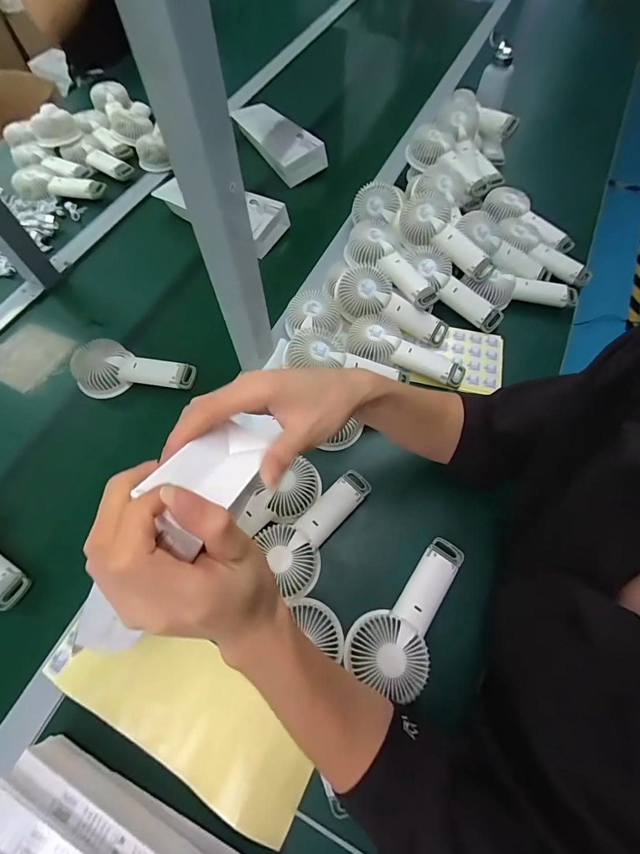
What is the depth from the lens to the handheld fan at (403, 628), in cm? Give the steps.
Edges: (438, 537), (389, 699)
True size across the view ≈ 18.9 cm
Size in the image = √((438 − 389)² + (699 − 537)²) = 169 px
Focal length ≈ 370 px
Depth = focal length × true size ÷ size in the image = 370 × 18.9 ÷ 169 = 41.4 cm
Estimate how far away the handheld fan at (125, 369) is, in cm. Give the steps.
Edges: (74, 379), (193, 365)
True size across the view ≈ 18.1 cm
Size in the image = √((193 − 74)² + (379 − 365)²) = 120 px
Depth = focal length × true size ÷ size in the image = 370 × 18.1 ÷ 120 = 55.8 cm
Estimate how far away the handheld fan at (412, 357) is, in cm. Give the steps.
Edges: (348, 330), (464, 371)
True size across the view ≈ 18.5 cm
Size in the image = √((464 − 348)² + (371 − 330)²) = 123 px
Depth = focal length × true size ÷ size in the image = 370 × 18.5 ÷ 123 = 55.7 cm
